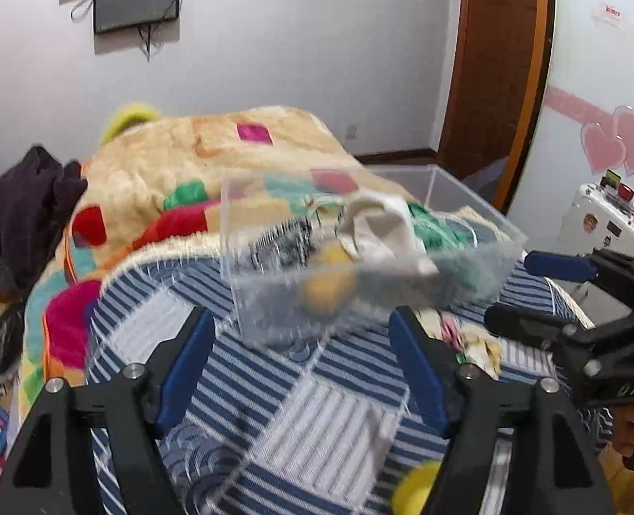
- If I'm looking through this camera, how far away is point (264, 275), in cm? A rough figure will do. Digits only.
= 17
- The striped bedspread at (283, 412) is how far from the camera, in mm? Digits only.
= 178
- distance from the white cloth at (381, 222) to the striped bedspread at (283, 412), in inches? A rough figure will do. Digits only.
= 6
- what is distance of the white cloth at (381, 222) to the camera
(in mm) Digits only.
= 227
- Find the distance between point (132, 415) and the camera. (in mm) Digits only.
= 55
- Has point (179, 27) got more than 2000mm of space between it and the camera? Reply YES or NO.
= NO
